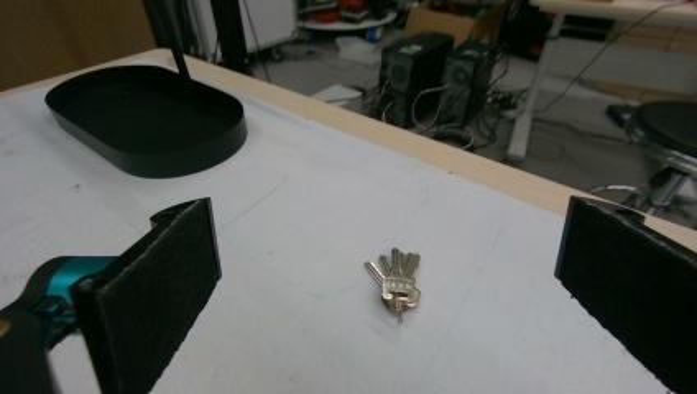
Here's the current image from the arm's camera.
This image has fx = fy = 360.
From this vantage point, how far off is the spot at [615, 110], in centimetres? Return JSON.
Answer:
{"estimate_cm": 180.0}
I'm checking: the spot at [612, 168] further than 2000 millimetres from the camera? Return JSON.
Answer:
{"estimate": false}
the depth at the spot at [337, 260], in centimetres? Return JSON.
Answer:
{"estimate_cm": 28.5}
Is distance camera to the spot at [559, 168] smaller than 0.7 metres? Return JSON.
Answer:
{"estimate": false}
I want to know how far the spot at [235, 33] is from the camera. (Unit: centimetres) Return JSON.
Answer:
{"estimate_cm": 138.2}
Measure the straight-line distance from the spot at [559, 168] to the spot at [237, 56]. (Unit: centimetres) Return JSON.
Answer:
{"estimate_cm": 141.3}
